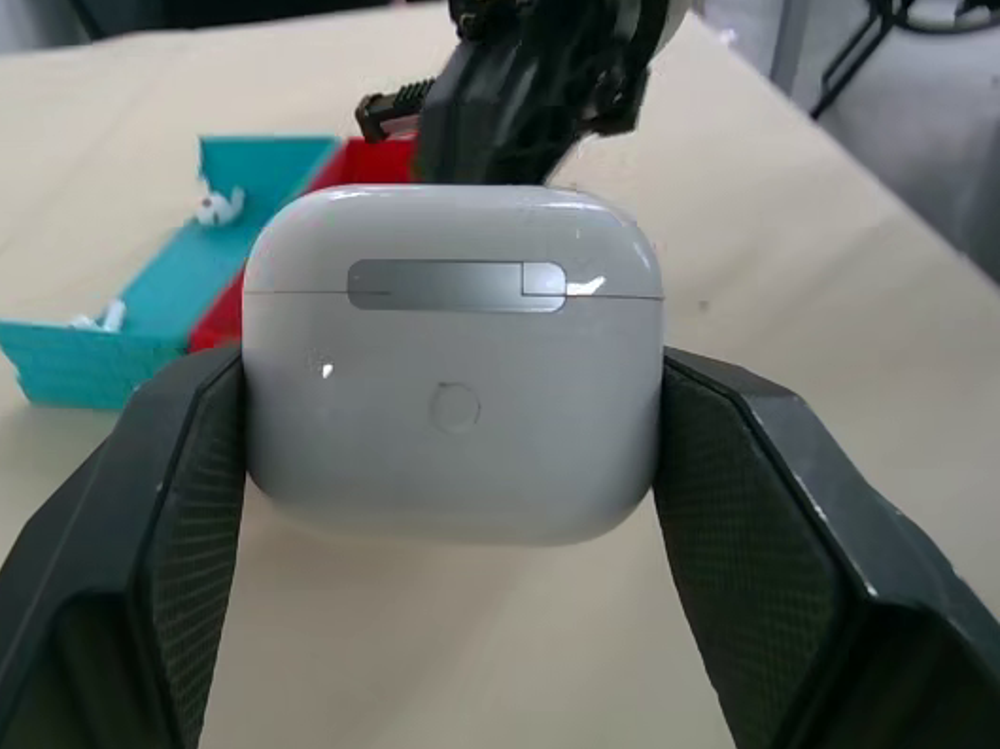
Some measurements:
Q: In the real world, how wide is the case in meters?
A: 0.052 m
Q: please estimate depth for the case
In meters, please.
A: 0.088 m
